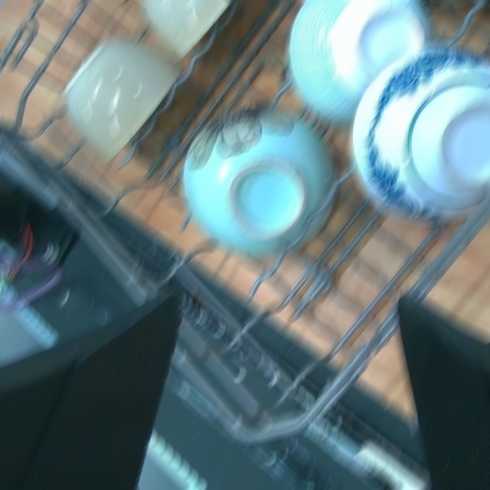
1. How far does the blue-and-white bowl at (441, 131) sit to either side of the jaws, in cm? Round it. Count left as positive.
-8
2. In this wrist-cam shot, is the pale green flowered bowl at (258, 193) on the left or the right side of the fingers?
left
